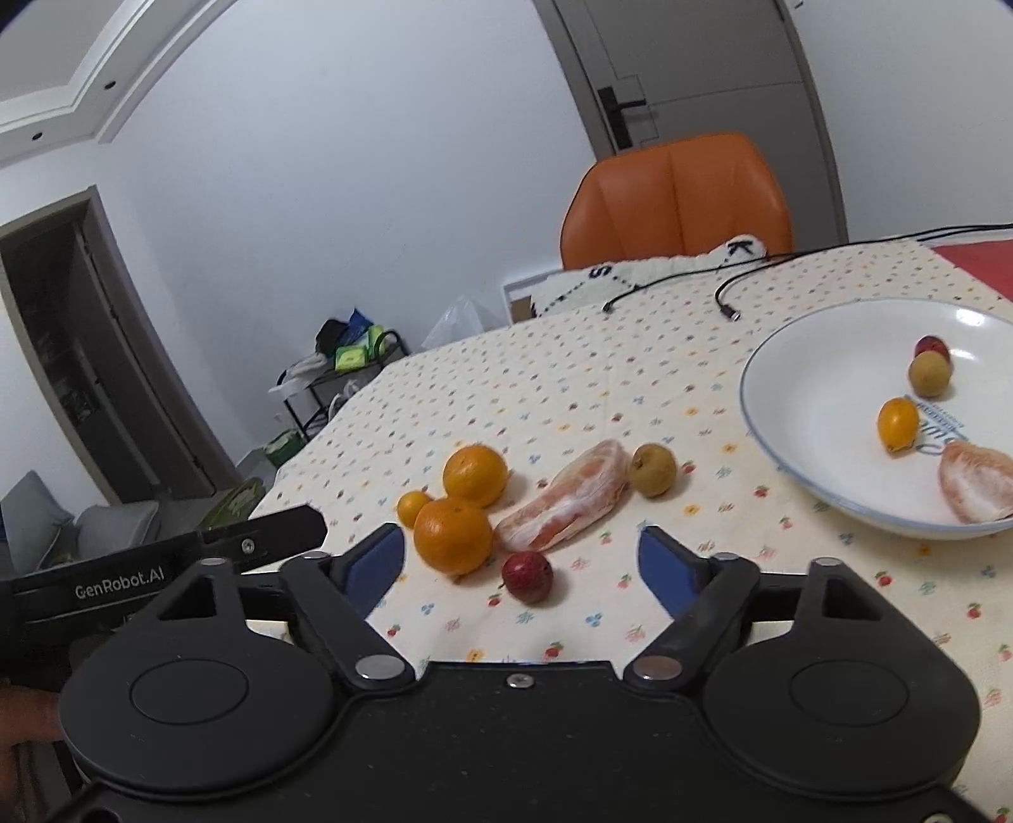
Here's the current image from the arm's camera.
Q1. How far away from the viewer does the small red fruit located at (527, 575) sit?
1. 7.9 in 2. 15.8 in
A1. 1

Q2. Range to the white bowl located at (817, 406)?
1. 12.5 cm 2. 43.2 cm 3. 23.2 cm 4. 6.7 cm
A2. 3

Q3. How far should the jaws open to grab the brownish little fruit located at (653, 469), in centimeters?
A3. 2.5 cm.

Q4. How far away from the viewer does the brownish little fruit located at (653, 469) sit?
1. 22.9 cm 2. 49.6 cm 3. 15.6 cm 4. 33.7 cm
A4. 1

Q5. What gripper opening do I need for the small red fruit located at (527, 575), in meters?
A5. 0.023 m.

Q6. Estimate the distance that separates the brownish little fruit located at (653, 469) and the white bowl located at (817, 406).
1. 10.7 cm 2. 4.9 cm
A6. 1

